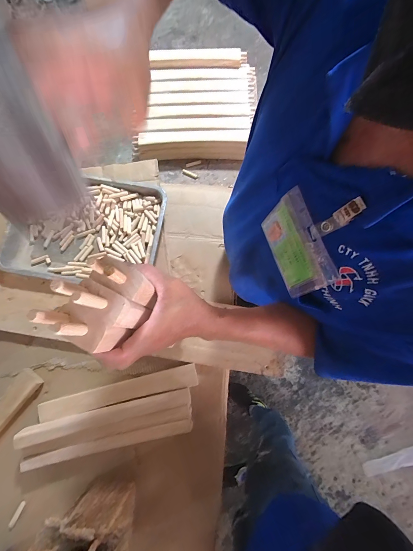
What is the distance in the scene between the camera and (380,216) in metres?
0.184

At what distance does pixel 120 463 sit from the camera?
58.5cm

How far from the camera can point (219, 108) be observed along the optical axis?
2.816ft

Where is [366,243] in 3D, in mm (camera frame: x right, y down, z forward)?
(131, -26, 209)

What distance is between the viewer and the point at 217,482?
0.560 m

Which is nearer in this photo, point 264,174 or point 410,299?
point 410,299

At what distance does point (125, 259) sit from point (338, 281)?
55.1 cm

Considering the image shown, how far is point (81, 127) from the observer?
0.165 m

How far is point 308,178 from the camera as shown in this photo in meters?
0.233

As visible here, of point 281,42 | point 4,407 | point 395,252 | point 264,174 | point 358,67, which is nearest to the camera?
point 358,67

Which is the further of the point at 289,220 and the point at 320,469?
the point at 320,469

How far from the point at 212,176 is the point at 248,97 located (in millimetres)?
285

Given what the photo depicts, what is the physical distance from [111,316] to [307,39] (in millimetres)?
287

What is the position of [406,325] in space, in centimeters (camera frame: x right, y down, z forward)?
(16.7, 4.2, 21.5)

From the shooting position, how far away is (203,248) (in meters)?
0.694

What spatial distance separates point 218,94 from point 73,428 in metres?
1.038

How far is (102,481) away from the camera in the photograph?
565 millimetres

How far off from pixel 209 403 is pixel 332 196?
0.541 m

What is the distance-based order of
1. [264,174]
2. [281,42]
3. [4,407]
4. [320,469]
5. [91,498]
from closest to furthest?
[281,42], [264,174], [91,498], [4,407], [320,469]

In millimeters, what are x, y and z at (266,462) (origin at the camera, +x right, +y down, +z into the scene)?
(157, 492, 674)

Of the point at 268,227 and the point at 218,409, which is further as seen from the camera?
the point at 218,409

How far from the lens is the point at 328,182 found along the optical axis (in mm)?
216

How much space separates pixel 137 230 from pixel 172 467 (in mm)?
571
